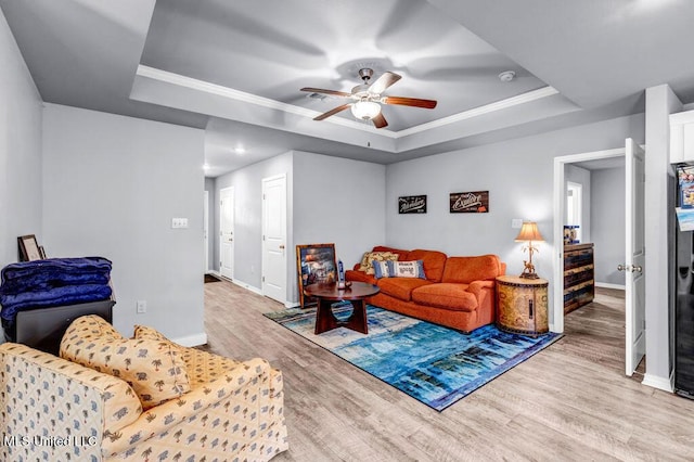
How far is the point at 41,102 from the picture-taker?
2.85 meters

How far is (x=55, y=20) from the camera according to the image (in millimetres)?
1771

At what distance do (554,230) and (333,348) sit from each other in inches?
115

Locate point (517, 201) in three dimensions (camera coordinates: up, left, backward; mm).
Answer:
(388, -2223, -4312)

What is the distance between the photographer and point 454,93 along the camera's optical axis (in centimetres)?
357

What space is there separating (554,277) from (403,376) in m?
2.43

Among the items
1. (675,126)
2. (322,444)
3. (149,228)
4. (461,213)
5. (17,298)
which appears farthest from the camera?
(461,213)

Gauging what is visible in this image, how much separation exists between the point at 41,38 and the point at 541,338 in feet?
16.1

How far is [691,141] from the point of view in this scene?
2547 mm

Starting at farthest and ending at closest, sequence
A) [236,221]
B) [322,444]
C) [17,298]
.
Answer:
[236,221]
[322,444]
[17,298]

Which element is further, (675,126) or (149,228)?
(149,228)

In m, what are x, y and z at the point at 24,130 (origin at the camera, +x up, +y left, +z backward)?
(0.68, 2.18, -2.24)

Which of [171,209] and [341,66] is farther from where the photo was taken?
[171,209]

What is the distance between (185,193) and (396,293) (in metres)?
2.92

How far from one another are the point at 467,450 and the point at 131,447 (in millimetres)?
1688

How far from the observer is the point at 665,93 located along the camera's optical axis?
8.60ft

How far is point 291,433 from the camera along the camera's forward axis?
2053 millimetres

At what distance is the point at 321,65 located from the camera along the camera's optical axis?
2.94 m

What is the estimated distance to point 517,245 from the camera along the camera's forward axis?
4.33m

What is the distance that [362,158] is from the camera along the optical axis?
5609 mm

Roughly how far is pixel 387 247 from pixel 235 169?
145 inches

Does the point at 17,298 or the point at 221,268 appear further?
the point at 221,268

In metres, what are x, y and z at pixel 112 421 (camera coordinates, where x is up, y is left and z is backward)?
(-0.68, 0.84, -1.19)
